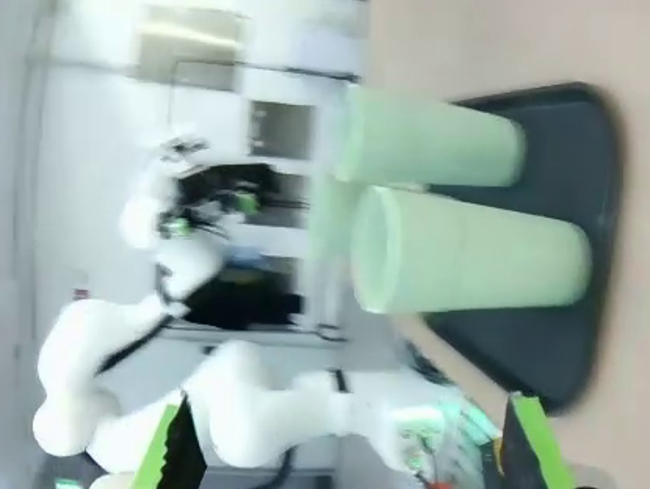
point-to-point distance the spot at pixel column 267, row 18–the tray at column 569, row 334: 13.3 feet
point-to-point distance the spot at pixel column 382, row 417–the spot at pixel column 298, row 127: 11.3 feet
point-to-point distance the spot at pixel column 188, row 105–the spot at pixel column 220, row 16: 2.3 feet
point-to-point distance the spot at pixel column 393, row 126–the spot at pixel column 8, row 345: 14.0 feet
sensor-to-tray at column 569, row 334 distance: 1.3 feet
